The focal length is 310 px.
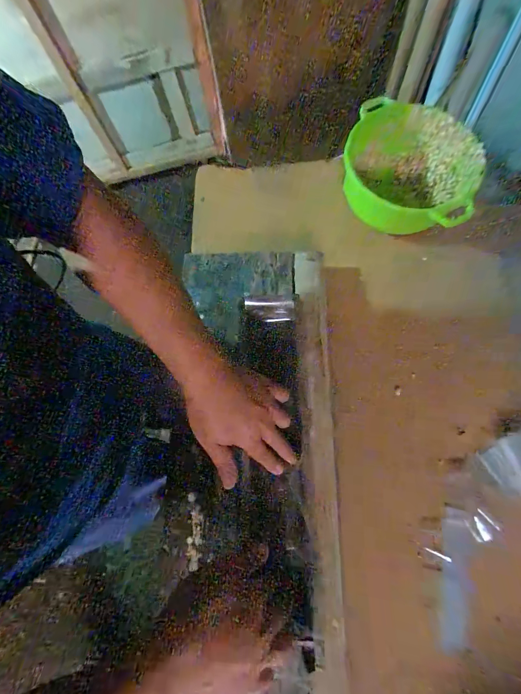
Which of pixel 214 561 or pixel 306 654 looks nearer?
pixel 306 654

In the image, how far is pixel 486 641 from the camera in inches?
14.68

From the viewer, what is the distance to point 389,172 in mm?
578

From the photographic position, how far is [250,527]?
1.276 feet

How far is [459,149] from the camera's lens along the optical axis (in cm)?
51.3

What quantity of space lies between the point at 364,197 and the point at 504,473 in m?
0.454

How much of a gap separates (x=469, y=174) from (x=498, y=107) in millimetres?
681

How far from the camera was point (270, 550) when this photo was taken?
37.8 centimetres

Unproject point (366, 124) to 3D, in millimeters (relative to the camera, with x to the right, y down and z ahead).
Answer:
(177, -371, 519)

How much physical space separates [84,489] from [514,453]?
22.21 inches

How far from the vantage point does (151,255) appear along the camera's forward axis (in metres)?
0.333

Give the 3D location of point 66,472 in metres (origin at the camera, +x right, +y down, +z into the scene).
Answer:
(-0.213, 0.139, 0.342)

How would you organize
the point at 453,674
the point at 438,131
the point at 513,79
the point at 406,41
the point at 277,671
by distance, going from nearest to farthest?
the point at 277,671 → the point at 453,674 → the point at 438,131 → the point at 406,41 → the point at 513,79

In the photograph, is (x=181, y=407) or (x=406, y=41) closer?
(x=181, y=407)

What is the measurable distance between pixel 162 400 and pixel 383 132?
22.58 inches

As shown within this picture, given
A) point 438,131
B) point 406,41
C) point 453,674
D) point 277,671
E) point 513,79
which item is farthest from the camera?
point 513,79

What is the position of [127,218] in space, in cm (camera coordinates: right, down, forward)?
(-12.7, -12.2, 29.6)

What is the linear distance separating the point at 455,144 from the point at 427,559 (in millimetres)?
630

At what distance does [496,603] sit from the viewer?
0.385 m

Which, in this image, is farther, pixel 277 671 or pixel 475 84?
pixel 475 84

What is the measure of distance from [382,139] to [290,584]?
693 mm

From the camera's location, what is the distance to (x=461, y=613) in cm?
39.2

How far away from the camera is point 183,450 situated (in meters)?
0.398
